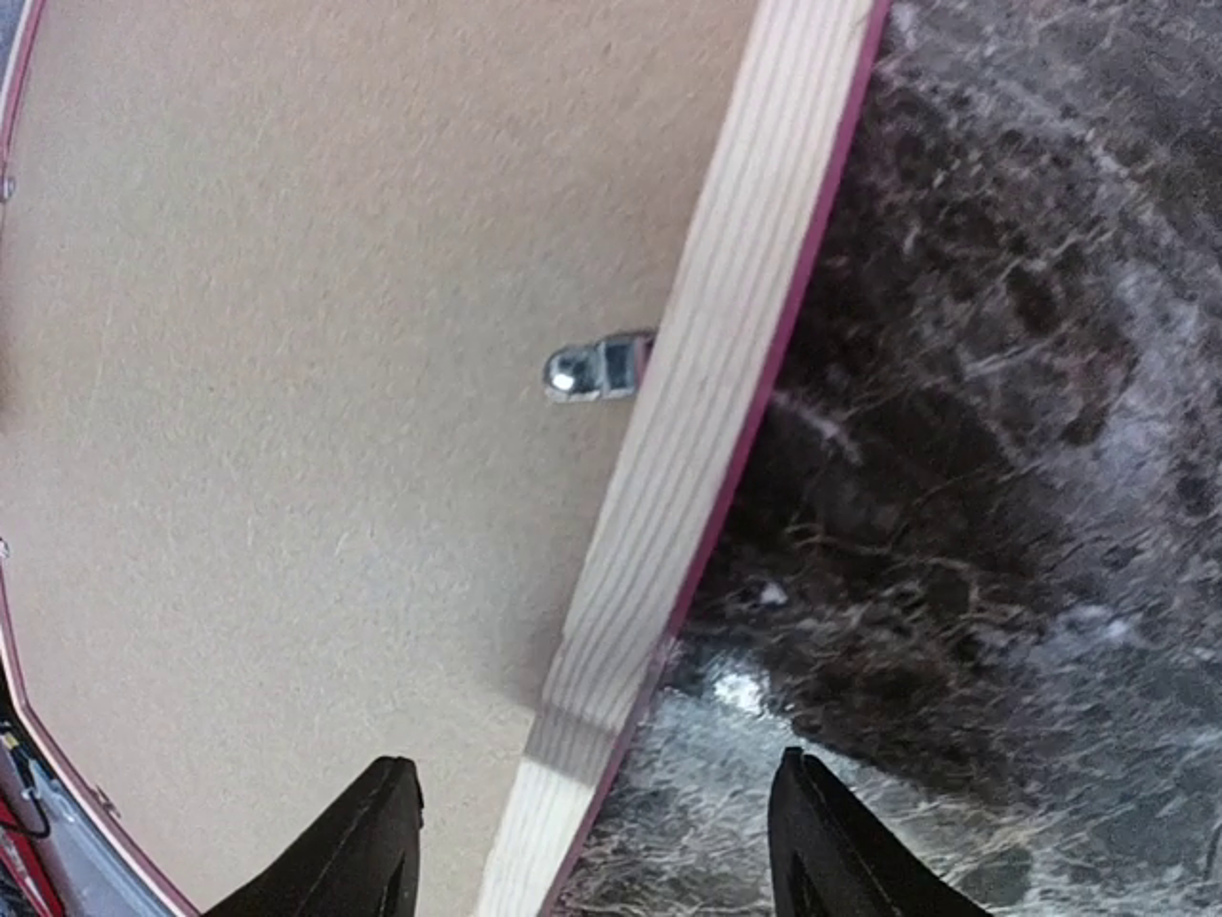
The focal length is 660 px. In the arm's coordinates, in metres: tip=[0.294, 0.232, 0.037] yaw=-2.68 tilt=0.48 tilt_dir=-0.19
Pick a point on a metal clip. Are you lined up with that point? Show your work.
Metal clip: at (600, 371)
Where the gripper would land: (640, 728)
Error right in the picture ≈ -0.005 m
Error up in the picture ≈ 0.064 m
Picture right, in the arm's axes = (cos(yaw), sin(yaw)) = (cos(-2.68), sin(-2.68)) = (-0.895, -0.445)
Picture up, in the arm's axes = (-sin(yaw), cos(yaw)) = (0.445, -0.895)
Move = error right * picture right + error up * picture up = -0.005 * (-0.895, -0.445) + 0.064 * (0.445, -0.895) = (0.033, -0.055) m
Goal = tip + move = (0.294, 0.232) + (0.033, -0.055) = (0.327, 0.177) m
Length of the move = sqrt(0.033^2 + (-0.055)^2) = 0.064 m
Lined up (within 0.02 m)? 0.064 >= 0.02, so no
